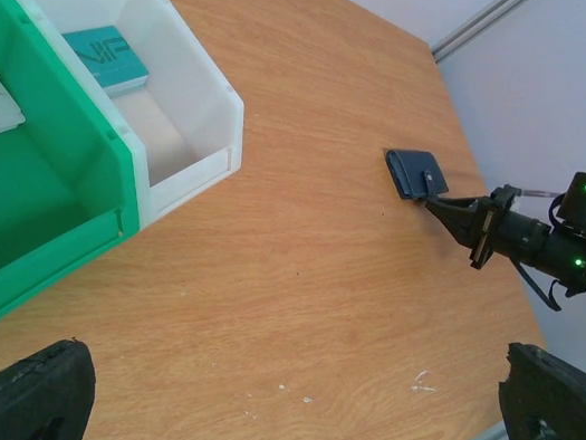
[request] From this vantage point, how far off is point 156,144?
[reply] 38.5 cm
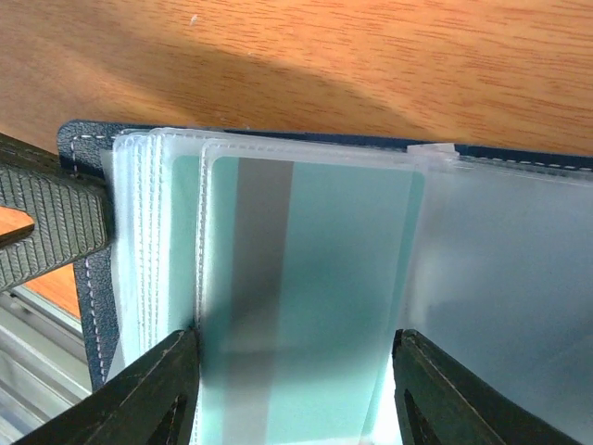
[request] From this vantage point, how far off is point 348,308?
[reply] 9.6 cm
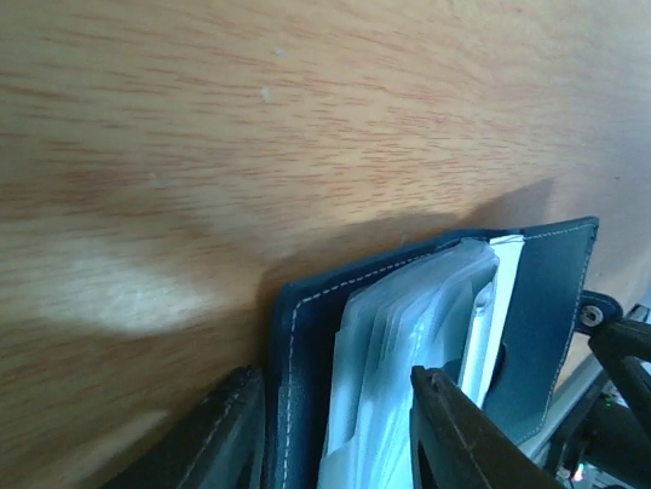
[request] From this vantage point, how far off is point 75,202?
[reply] 6.3 cm
